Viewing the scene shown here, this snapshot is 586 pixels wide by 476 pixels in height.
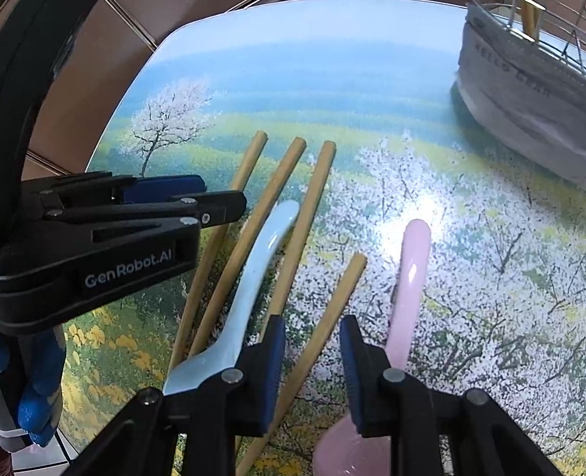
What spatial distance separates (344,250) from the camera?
0.143m

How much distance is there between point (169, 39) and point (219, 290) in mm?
356

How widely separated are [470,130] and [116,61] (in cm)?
43.7

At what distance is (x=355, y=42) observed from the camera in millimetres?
183

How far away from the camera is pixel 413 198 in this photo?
0.138 m

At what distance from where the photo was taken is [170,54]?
268 millimetres

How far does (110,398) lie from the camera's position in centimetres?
16.9

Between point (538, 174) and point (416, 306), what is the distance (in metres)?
0.114

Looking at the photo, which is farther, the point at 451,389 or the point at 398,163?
the point at 398,163

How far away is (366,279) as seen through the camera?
0.444 ft

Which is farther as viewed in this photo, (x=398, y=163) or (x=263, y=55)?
(x=263, y=55)

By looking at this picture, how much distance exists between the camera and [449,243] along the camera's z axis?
0.413ft

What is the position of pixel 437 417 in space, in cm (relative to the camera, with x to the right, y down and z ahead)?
(3.9, 5.0, 5.8)

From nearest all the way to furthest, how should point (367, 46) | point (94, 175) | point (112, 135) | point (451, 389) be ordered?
point (451, 389), point (94, 175), point (367, 46), point (112, 135)

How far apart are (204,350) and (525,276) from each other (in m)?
0.177

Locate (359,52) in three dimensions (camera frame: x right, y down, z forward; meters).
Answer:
(0.048, -0.146, 0.179)

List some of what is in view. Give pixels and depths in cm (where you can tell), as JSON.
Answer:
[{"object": "short chopstick", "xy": [335, 311]}, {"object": "pink spoon", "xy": [408, 297], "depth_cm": 12.1}, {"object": "blue spoon", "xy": [253, 288], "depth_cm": 14.6}]

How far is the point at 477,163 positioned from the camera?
13.1cm
